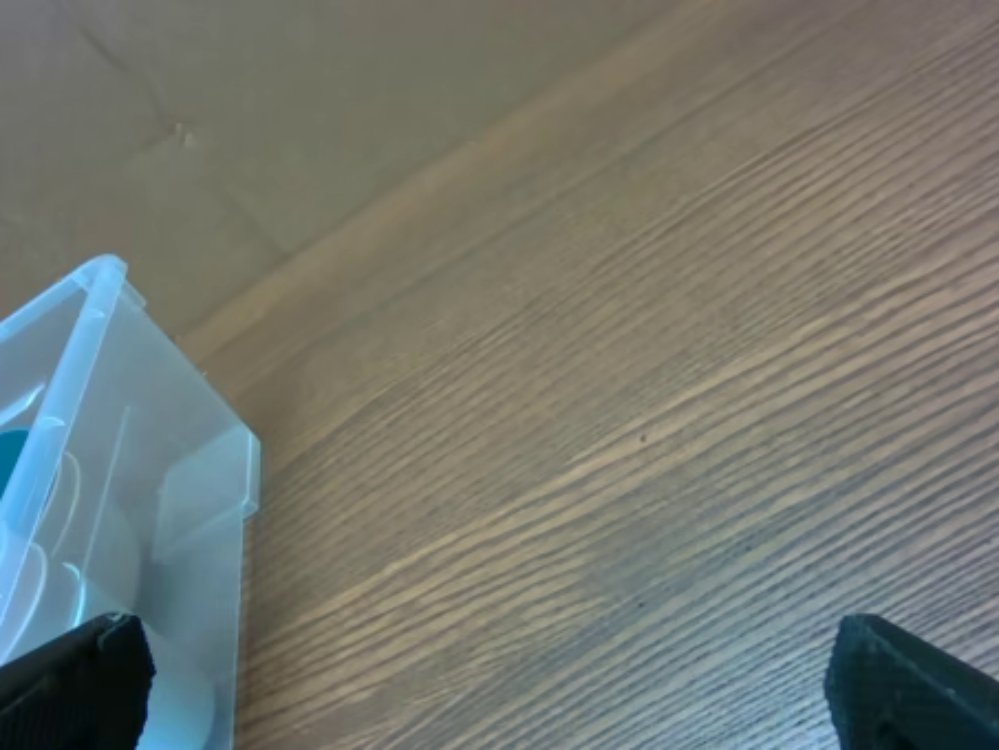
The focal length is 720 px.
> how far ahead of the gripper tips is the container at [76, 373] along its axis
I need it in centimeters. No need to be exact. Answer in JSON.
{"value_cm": 19}
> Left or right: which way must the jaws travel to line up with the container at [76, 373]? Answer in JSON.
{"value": "left"}
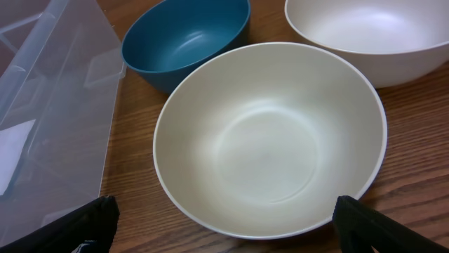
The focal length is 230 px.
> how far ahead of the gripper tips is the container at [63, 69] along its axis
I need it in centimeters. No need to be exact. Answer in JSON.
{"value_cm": 15}
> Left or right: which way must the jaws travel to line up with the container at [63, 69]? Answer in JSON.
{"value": "left"}
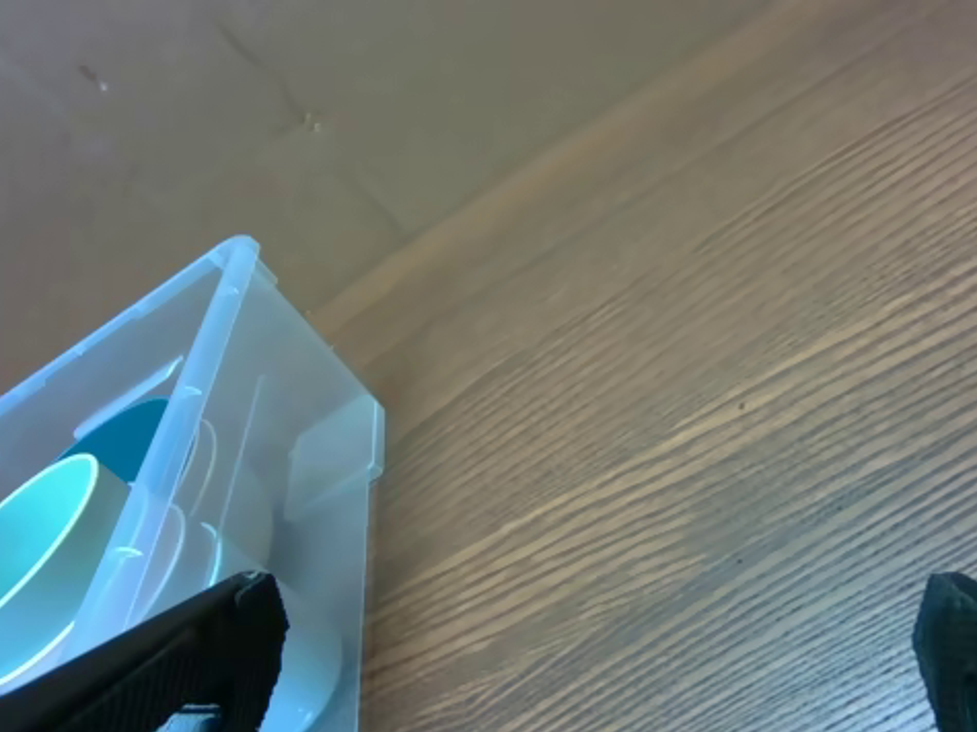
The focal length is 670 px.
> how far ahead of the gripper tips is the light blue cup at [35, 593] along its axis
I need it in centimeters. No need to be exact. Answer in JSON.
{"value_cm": 8}
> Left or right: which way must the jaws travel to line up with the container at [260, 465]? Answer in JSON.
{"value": "left"}
